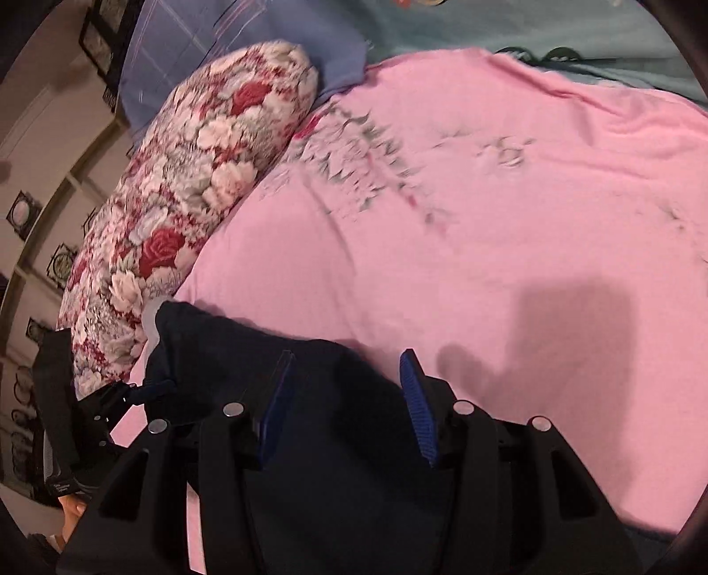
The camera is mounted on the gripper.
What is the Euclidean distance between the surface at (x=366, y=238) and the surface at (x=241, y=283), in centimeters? The distance is about 15.0cm.
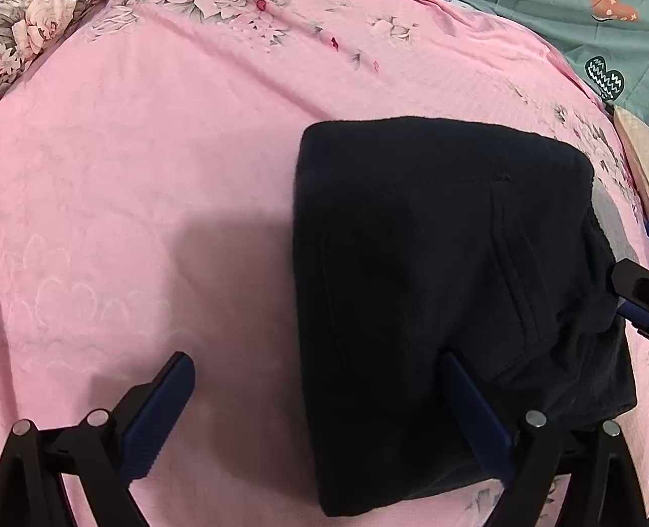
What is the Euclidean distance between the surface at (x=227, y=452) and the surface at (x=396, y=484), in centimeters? The distance is about 6.6cm.
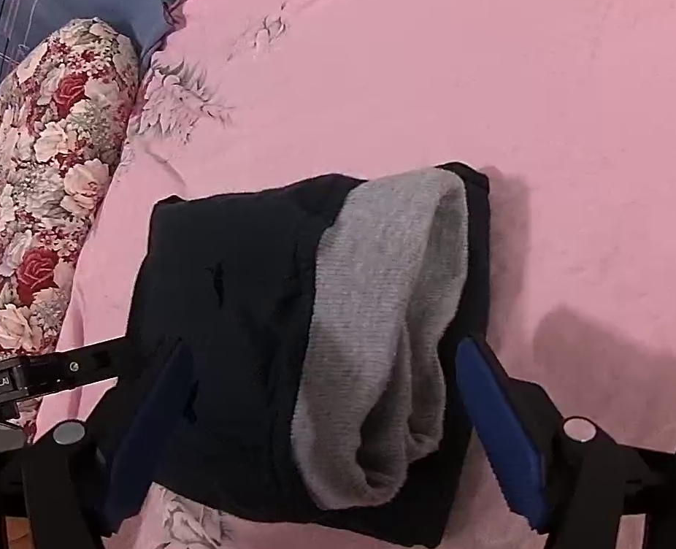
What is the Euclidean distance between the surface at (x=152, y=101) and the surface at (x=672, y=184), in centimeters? The distance is about 61.3cm.
